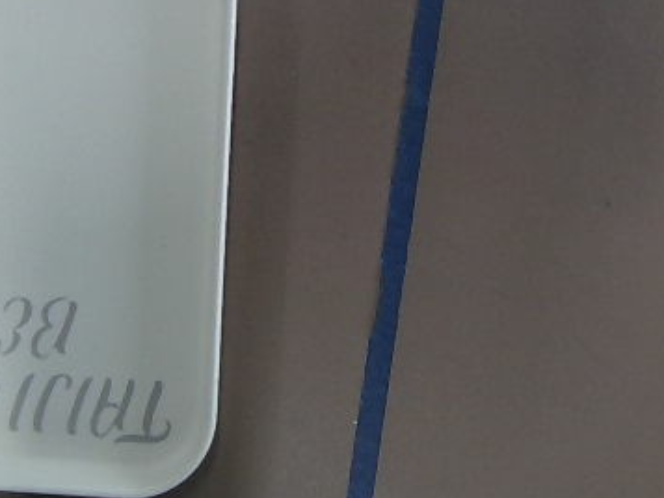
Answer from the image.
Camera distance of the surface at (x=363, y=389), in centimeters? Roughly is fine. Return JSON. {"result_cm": 34}
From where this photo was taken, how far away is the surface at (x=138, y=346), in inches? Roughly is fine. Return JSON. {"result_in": 13}
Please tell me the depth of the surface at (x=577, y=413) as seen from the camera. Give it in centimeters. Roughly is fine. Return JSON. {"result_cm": 34}
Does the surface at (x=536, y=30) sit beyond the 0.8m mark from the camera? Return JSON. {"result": false}
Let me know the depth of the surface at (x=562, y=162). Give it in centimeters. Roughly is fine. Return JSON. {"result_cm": 33}
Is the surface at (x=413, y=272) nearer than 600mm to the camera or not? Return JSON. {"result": true}
